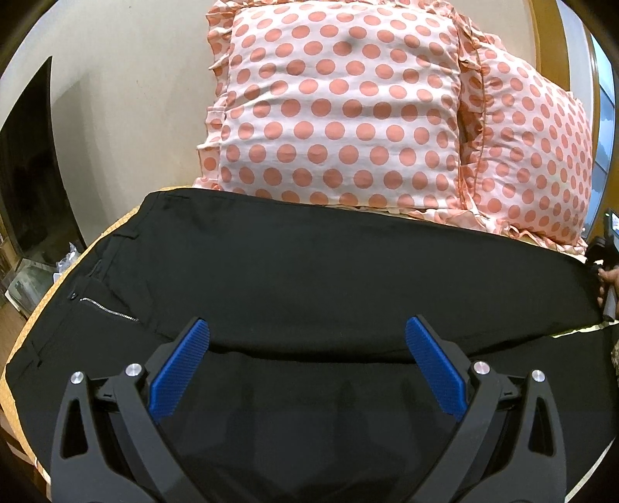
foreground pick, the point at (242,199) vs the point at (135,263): point at (135,263)
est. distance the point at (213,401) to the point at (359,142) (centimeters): 34.1
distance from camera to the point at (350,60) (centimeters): 26.3
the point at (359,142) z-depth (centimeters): 30.7
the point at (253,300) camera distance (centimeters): 18.8
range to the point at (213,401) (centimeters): 12.5
